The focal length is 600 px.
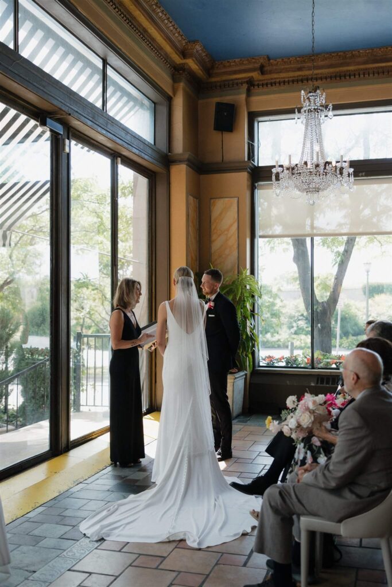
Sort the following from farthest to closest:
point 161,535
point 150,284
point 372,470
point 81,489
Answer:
point 150,284 → point 81,489 → point 161,535 → point 372,470

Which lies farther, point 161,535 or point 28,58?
point 28,58

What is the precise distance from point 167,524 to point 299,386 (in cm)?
435

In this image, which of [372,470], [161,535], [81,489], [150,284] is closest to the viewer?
[372,470]

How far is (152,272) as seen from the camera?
747 centimetres

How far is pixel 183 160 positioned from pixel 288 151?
61.3 inches

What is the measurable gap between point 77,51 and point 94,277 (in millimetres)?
2110

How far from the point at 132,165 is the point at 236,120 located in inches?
73.1

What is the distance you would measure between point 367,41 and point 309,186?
2139 millimetres

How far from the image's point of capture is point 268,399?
305 inches

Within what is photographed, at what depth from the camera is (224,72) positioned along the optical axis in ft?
25.8

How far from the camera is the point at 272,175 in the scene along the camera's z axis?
26.3 feet

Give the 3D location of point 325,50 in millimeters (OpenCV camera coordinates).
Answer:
(1614, -3038, 7457)

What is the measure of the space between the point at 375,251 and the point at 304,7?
3058 mm

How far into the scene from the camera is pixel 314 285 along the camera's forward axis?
25.8 ft

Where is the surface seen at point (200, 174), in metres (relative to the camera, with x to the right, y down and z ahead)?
(0.05, -1.60, 8.04)

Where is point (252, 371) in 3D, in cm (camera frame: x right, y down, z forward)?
(75, 103, 791)

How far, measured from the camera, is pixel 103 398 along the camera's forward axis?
6059mm

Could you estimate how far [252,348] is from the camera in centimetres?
759

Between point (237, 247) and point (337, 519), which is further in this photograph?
point (237, 247)

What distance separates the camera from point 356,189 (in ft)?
25.4

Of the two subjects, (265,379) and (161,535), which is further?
(265,379)

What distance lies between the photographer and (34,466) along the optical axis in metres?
4.84
